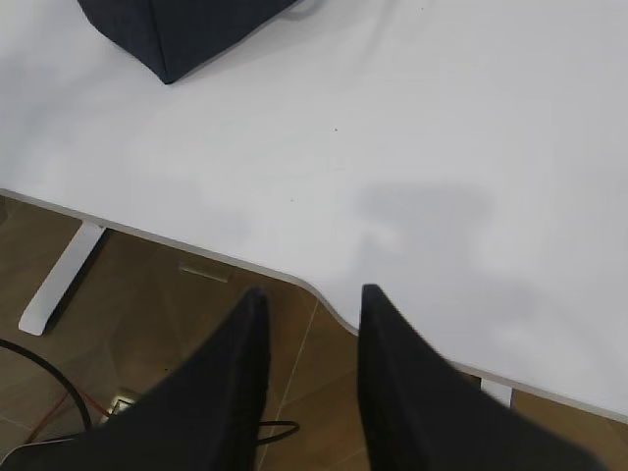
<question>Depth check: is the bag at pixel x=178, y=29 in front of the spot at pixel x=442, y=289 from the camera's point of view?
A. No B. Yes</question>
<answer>A</answer>
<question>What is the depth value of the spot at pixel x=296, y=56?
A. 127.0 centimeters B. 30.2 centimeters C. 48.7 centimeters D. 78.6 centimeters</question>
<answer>C</answer>
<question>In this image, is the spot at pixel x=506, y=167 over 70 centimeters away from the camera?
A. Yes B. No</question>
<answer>B</answer>
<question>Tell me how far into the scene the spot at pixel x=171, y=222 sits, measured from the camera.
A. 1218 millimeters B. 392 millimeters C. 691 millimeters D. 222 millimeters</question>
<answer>B</answer>
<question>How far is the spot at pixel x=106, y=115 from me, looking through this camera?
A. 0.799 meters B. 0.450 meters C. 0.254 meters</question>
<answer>B</answer>
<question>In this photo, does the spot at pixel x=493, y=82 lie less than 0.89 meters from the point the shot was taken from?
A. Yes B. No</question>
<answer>A</answer>
